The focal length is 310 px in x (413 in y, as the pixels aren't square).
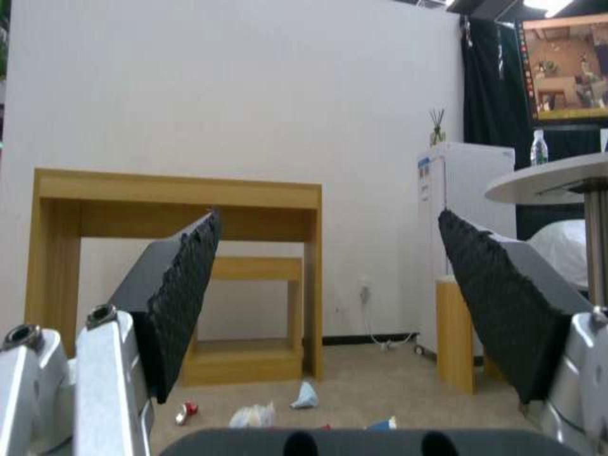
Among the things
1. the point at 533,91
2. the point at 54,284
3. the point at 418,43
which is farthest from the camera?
the point at 418,43

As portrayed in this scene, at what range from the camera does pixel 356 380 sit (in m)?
1.55

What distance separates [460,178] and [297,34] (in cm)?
142.5

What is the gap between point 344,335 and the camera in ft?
7.35

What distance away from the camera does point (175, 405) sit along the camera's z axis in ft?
4.13

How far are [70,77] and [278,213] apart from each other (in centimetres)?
155.0

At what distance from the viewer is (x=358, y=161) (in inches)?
92.79

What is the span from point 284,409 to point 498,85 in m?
2.68

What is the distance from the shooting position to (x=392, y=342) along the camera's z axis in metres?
2.24

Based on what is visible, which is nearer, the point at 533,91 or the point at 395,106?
the point at 533,91

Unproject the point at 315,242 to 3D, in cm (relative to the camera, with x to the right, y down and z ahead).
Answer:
(6.5, 5.2, 160.6)

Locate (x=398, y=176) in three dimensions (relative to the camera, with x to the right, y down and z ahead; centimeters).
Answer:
(75.9, -31.6, 241.8)

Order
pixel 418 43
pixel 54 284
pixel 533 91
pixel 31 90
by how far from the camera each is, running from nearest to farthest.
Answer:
pixel 533 91, pixel 54 284, pixel 31 90, pixel 418 43

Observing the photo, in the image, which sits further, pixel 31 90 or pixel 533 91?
pixel 31 90

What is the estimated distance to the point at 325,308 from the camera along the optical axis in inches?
87.90

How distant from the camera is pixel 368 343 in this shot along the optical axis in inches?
88.95

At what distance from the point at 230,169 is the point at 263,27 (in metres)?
0.85

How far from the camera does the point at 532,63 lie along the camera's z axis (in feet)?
3.44

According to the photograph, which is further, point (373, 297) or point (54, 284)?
point (373, 297)

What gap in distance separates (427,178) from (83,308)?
2.28 meters

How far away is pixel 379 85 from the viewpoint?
2.43 m

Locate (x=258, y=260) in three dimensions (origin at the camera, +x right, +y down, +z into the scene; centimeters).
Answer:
(-23.3, 12.1, 156.5)

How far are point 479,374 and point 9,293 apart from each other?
2785mm
